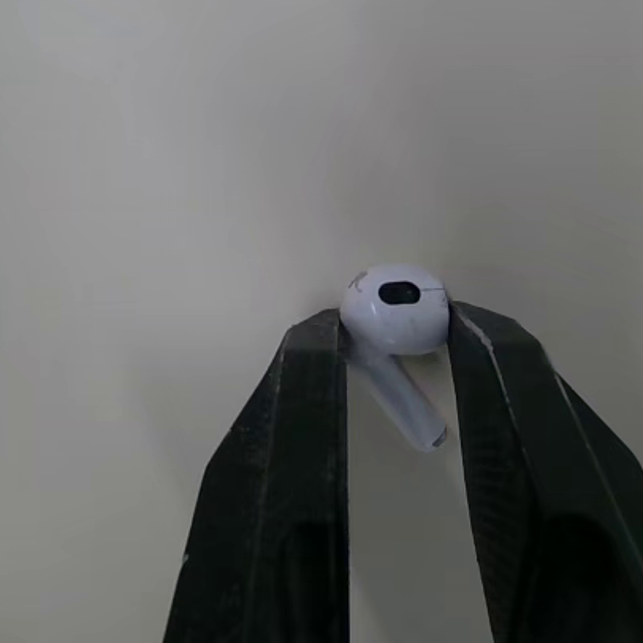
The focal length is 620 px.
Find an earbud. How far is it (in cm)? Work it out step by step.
Location: (395, 311)
Edges: (392, 419), (396, 264)
Apparent size = √((396 − 392)² + (419 − 264)²) = 155 px
Physical size ≈ 2.5 cm
Depth = focal length × physical size / apparent size = 620 × 2.5 / 155 = 10.0 cm
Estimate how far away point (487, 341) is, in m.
0.08
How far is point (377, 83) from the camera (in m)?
0.10
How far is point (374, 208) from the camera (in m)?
0.10
